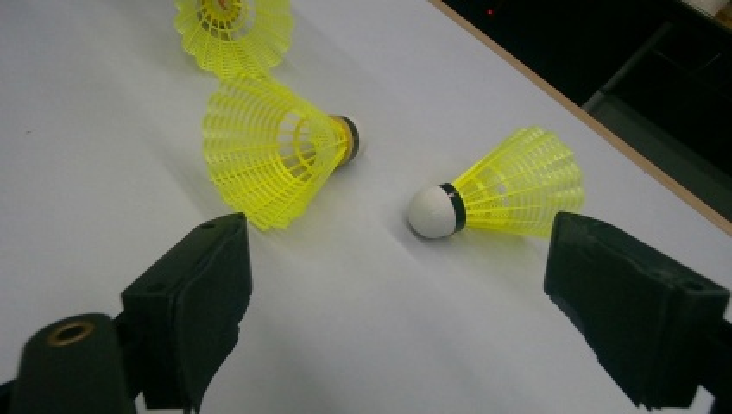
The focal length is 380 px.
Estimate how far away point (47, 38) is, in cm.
19.3
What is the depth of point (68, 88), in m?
0.177
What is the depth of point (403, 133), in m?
0.255
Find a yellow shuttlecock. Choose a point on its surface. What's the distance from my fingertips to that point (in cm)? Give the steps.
Where the fingertips would meet: at (394, 228), depth ≈ 11.2 cm
Yellow shuttlecock: at (506, 195), depth ≈ 18.6 cm
Ahead = object depth − fingertip depth = 18.6 − 11.2 = 7.4 cm
Right of the fingertips ≈ 6.1 cm
Down from the fingertips ≈ -1.2 cm
Total distance = √(ahead² + right² + down²) = √(7.4² + 6.1² + (-1.2)²) = 9.7 cm
